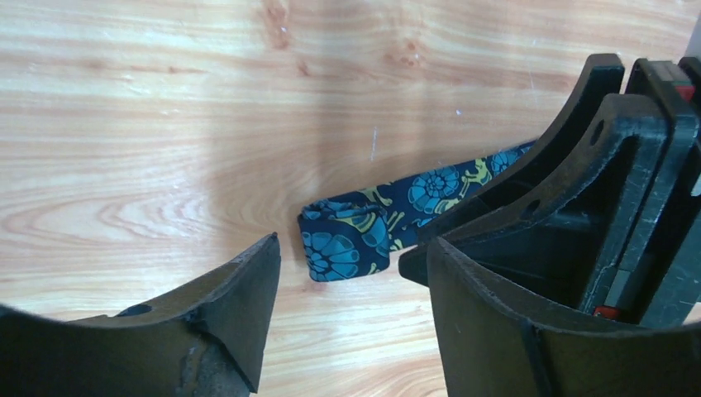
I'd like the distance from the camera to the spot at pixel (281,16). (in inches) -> 8.6
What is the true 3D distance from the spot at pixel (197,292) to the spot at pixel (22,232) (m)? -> 0.174
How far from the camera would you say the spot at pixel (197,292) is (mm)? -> 87
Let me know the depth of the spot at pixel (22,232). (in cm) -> 19.0
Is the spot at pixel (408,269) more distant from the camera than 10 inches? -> No.
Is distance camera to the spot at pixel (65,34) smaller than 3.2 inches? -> No.
